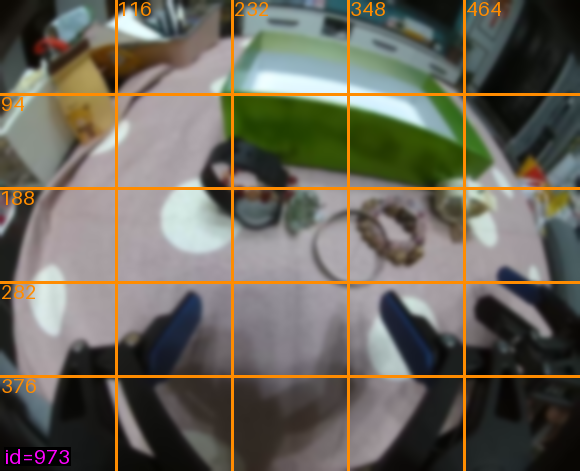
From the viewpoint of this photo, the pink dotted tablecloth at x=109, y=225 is 15.1 cm away.
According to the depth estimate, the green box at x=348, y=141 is 16.9 cm from the camera.
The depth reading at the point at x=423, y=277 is 17.0 cm.
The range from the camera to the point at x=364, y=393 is 12.4 cm.
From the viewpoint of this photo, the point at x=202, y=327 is 13.3 cm away.
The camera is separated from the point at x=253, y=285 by 15.1 cm.
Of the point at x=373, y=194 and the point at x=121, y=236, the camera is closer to the point at x=121, y=236.
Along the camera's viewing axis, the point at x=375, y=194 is 20.1 cm out.
